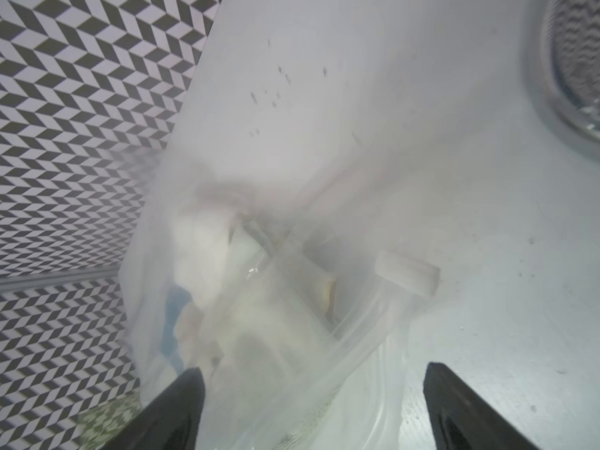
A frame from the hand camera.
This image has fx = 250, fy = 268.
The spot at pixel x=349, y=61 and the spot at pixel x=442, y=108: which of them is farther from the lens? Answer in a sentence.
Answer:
It's the spot at pixel x=349, y=61.
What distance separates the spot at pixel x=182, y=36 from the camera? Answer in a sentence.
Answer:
The depth is 37.8cm.
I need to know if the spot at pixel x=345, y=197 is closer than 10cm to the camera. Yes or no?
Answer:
no
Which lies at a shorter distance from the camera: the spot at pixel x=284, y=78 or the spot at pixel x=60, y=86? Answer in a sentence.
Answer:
It looks like the spot at pixel x=284, y=78 is nearer.
